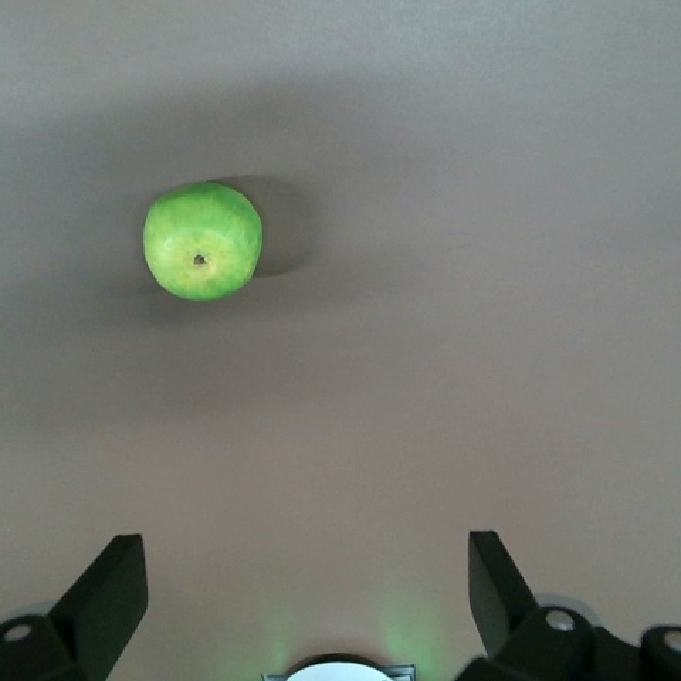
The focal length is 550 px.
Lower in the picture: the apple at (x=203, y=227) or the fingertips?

the fingertips

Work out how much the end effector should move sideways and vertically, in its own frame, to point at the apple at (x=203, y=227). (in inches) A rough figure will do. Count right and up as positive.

-3, 4

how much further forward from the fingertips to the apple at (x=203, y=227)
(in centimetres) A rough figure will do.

19

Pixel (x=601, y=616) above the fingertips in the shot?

no

